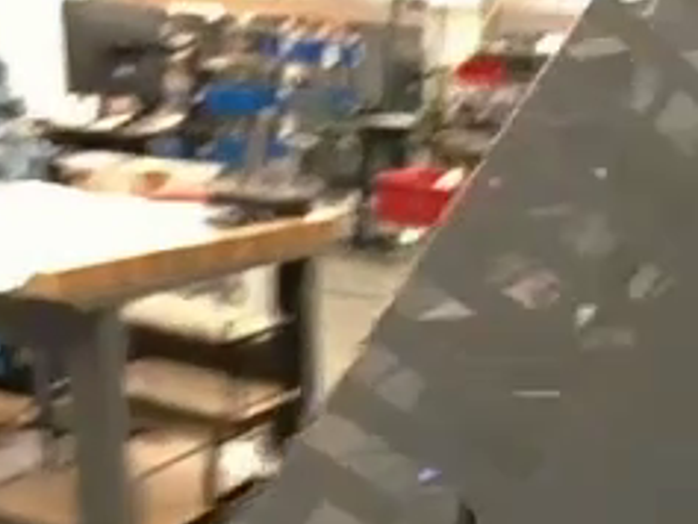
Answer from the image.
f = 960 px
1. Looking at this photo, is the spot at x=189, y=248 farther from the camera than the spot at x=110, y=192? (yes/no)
No
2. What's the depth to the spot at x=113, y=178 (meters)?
2.04
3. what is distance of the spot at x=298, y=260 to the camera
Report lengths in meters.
1.94
